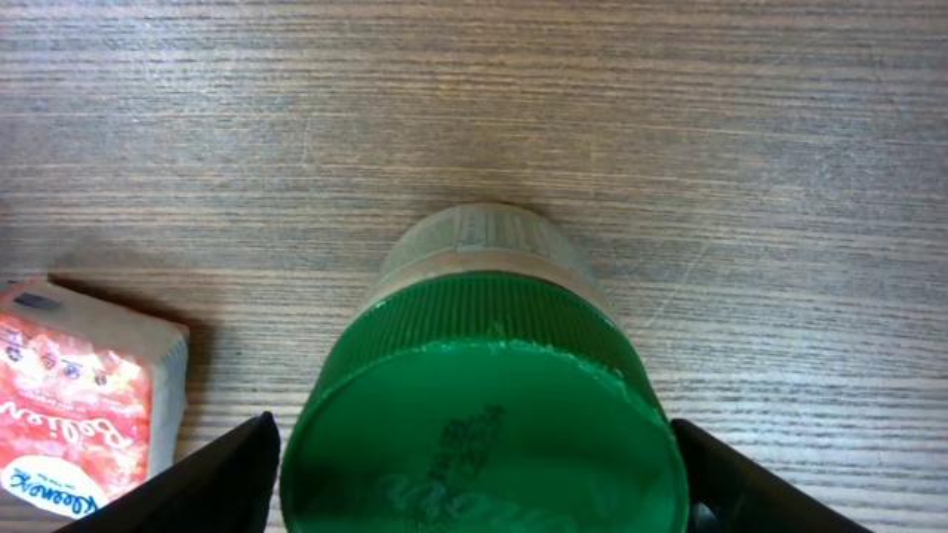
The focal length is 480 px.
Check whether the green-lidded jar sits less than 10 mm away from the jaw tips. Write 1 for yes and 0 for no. 0
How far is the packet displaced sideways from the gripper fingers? Left 108 mm.
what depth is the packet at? 136 mm.
